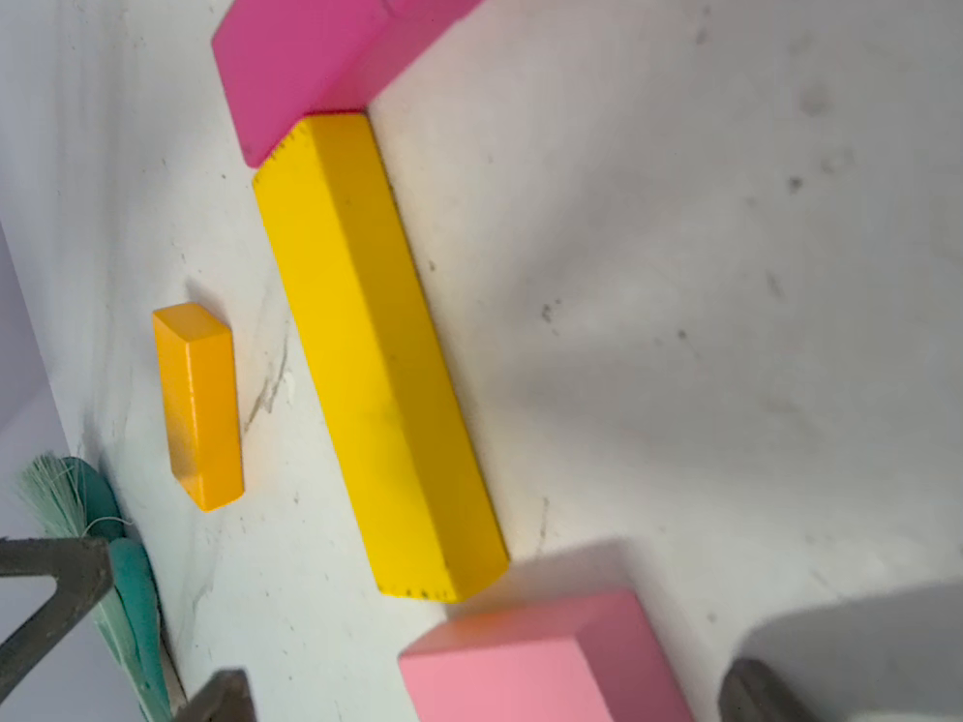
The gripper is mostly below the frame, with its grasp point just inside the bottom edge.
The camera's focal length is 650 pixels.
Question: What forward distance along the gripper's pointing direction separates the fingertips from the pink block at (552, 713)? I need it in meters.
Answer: 0.009

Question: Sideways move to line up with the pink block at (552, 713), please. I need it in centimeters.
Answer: right: 1.1

